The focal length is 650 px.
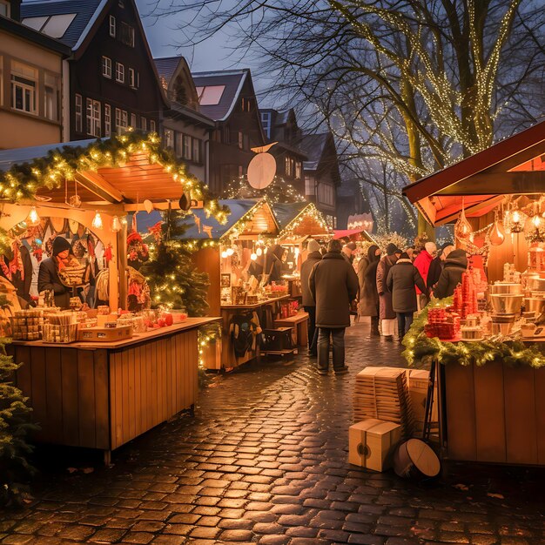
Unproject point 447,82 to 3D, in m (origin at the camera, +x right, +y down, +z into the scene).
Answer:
(4.86, -5.27, 17.98)

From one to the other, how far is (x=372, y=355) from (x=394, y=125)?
18956 mm

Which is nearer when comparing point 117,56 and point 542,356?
point 542,356

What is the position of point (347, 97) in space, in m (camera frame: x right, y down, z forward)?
(2.59, -6.01, 22.33)

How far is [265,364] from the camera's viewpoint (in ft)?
39.0

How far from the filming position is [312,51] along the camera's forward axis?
16.0 m

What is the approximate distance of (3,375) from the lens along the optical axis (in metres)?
5.85

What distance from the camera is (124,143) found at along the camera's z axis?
693 centimetres

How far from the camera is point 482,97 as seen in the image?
16734mm

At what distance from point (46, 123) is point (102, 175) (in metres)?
14.6

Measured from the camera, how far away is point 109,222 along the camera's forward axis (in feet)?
30.0

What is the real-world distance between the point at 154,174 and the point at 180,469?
3906 mm

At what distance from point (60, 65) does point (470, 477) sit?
830 inches

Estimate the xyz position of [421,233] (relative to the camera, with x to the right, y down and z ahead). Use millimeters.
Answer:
(4686, -1216, 20359)

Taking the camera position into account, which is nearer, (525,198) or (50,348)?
(50,348)

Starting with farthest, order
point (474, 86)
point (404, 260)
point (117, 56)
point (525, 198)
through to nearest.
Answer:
point (117, 56)
point (474, 86)
point (404, 260)
point (525, 198)

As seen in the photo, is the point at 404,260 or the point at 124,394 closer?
the point at 124,394

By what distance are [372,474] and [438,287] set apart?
5872 mm

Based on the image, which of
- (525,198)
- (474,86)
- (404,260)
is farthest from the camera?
(474,86)

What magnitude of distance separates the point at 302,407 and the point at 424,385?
191cm

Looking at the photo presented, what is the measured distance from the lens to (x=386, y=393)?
6.54 metres

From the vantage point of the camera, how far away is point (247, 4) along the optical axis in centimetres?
1390

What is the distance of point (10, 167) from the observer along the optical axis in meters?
5.99
